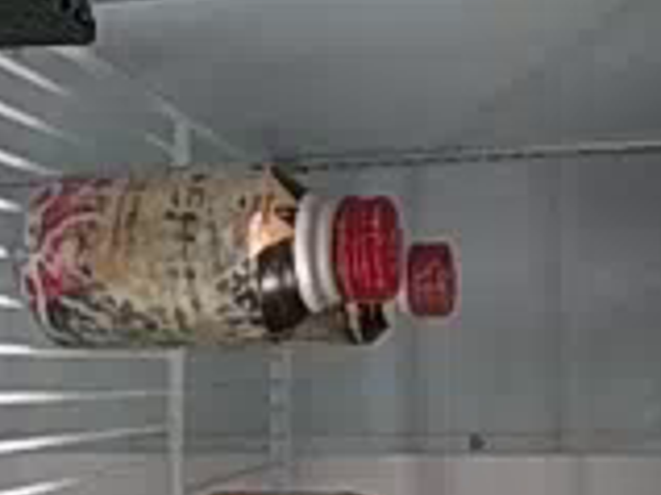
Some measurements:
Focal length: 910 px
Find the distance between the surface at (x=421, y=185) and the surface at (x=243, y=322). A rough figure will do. 31 cm.
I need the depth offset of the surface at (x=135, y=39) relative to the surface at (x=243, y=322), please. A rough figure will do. 7 cm.
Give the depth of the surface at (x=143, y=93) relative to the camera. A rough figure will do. 45 cm.
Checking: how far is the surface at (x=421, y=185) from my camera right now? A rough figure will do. 60 cm.
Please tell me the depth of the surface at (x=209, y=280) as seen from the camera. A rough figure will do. 30 cm.
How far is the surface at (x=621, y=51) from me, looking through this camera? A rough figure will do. 38 cm.
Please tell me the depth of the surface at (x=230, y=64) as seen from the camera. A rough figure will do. 41 cm.
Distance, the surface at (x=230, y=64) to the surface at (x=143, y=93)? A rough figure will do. 6 cm.
